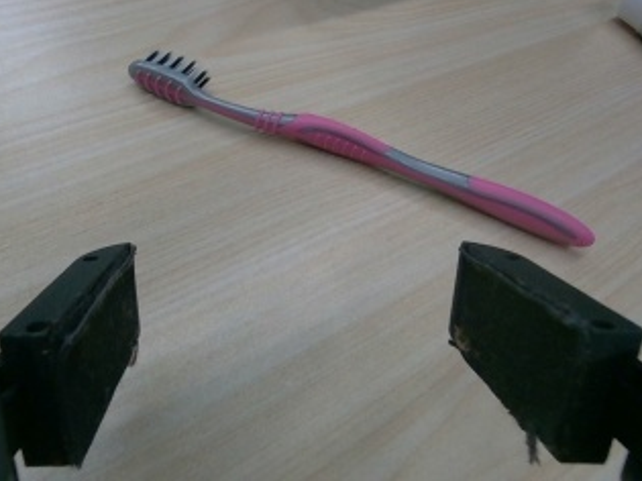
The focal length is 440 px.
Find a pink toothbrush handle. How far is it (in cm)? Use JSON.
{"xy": [516, 208], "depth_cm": 16.1}
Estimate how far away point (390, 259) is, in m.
0.154
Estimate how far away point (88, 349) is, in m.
0.072
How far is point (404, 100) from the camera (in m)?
0.200
